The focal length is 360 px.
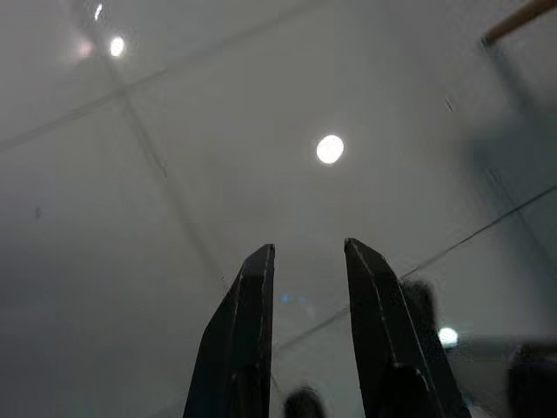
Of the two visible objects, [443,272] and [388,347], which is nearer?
[388,347]

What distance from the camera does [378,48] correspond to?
784 millimetres

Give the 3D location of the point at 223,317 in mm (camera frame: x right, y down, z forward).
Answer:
(-13, 24, 79)

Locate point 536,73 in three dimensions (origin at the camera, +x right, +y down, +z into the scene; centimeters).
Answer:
(56.9, -30.3, 77.9)

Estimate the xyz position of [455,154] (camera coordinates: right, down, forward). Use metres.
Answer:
(0.370, -0.117, 0.747)

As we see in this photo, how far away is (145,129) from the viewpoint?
2.102ft

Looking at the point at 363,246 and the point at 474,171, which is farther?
the point at 474,171

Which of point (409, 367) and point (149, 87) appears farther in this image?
point (149, 87)

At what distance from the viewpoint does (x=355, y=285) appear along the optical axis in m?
0.10

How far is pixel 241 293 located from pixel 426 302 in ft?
2.01

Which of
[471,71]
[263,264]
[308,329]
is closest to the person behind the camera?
[263,264]

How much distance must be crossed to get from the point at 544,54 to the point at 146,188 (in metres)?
0.90

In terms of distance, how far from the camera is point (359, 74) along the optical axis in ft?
2.53

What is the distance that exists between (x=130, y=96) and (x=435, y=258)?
0.64 meters

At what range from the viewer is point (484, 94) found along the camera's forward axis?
77.0cm

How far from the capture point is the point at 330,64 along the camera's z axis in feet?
2.52

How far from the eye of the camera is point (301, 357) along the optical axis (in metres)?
0.59

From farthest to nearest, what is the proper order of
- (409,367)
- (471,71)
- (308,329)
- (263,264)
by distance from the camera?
(471,71) > (308,329) > (263,264) > (409,367)

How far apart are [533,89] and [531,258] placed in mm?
376

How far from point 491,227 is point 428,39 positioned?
17.23 inches

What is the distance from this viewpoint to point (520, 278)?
0.69 metres

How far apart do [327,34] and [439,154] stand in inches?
14.20

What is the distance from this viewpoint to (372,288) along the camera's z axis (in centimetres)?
8.3
